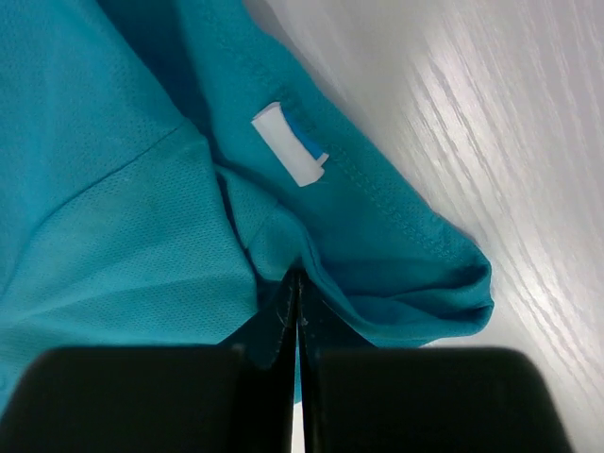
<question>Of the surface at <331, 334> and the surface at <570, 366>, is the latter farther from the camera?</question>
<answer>Yes.</answer>
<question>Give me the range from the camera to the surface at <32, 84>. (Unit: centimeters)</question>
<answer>Around 11.1 cm.</answer>
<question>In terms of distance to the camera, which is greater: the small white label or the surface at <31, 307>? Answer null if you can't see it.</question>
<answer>The surface at <31, 307>.</answer>
